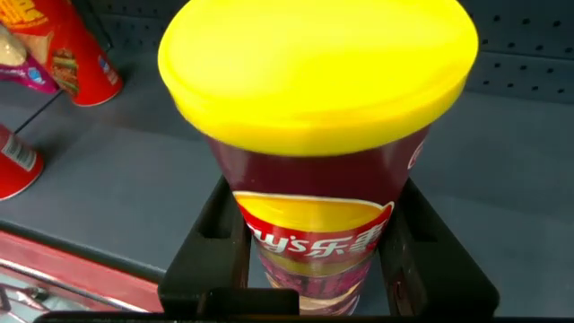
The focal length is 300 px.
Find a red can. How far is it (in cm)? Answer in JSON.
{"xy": [42, 21], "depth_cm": 28.1}
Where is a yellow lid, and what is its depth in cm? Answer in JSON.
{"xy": [301, 77], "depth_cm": 5.1}
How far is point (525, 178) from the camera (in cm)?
28.0
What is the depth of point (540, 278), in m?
0.226
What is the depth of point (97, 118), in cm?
35.8
